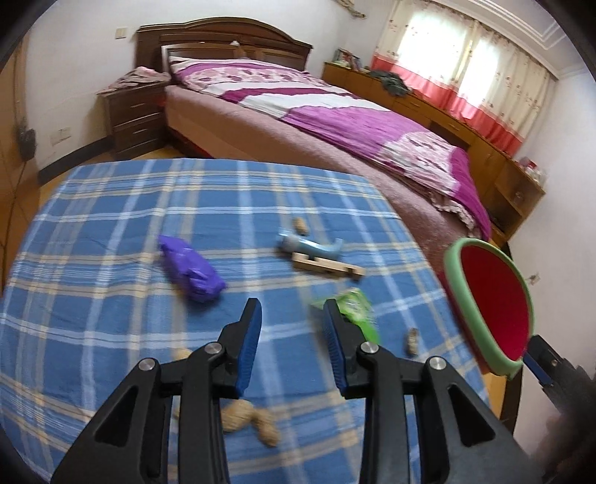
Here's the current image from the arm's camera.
**Question:** Figure out whether the blue plaid cloth @ (112, 223) or the green packet @ (354, 309) is nearer the camera.
A) the blue plaid cloth B) the green packet
**Answer:** B

**Question:** How far does the camera sit from the purple wrapper @ (192, 273)?
A) 16.5 centimeters B) 6.1 centimeters C) 10.0 centimeters
**Answer:** A

**Question:** Would the spot at pixel (218, 279) be farther from the viewpoint than the wooden stick @ (328, 266)?
A) Yes B) No
**Answer:** B

**Question:** distance from camera to the spot at pixel (376, 82)?
A) 233.0 centimeters B) 116.2 centimeters
**Answer:** A

**Question:** For this photo, is the spot at pixel (341, 249) or the spot at pixel (206, 365) closer to the camera?
A) the spot at pixel (341, 249) B) the spot at pixel (206, 365)
**Answer:** B

**Question:** distance camera the spot at pixel (294, 325)
A) 31.4 centimeters B) 18.6 centimeters
**Answer:** B

**Question:** Say the depth of the spot at pixel (209, 352).
A) 14.8 centimeters B) 30.1 centimeters C) 61.2 centimeters D) 7.3 centimeters
**Answer:** D

**Question:** Range to the spot at pixel (487, 232)?
A) 177.5 centimeters B) 120.8 centimeters C) 82.2 centimeters D) 56.0 centimeters
**Answer:** D

